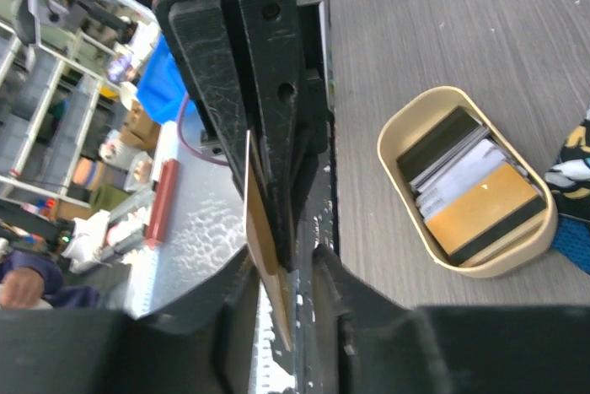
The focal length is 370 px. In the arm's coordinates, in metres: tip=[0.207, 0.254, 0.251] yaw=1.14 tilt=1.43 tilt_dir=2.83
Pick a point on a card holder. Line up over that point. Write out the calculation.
Card holder: pixel (428, 110)
Where the gripper would land: (472, 331)
Offset right in the image: about 0.016 m (measured in the arm's xy plane; from this camera angle, the point appears left of the landing spot)
Offset up in the image: about 0.221 m
Image right, in the arm's axes = (cos(yaw), sin(yaw)) = (cos(1.14), sin(1.14)) = (0.418, 0.909)
Image up, in the arm's axes = (-sin(yaw), cos(yaw)) = (-0.909, 0.418)
Move = offset right * image right + offset up * image up = 0.016 * (0.418, 0.909) + 0.221 * (-0.909, 0.418) = (-0.194, 0.107) m
Goal = tip + move = (0.207, 0.254) + (-0.194, 0.107) = (0.013, 0.361) m
Length of the move = sqrt((-0.194)^2 + 0.107^2) = 0.222 m
Lined up before the move (within 0.02 m)? 0.222 >= 0.02, so no
